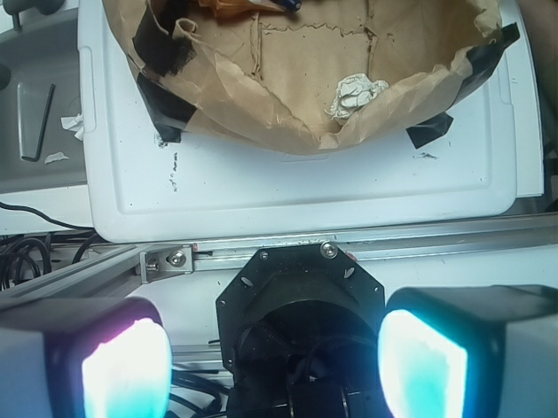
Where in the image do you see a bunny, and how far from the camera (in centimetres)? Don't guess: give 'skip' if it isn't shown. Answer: skip
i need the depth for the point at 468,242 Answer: 25.9cm
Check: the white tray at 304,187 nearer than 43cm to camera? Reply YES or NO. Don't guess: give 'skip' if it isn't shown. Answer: YES
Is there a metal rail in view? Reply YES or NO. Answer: YES
